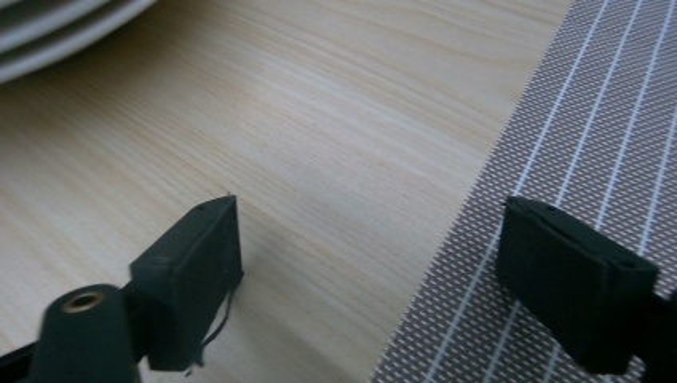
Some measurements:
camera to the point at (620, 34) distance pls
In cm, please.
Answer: 14.9 cm.
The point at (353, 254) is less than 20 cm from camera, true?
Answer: Yep.
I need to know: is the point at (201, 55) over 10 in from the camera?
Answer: Nope.
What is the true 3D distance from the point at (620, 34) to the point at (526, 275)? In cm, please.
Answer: 13.8 cm.
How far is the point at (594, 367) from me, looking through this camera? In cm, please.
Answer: 6.3 cm.
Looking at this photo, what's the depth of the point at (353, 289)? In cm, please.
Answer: 10.2 cm.
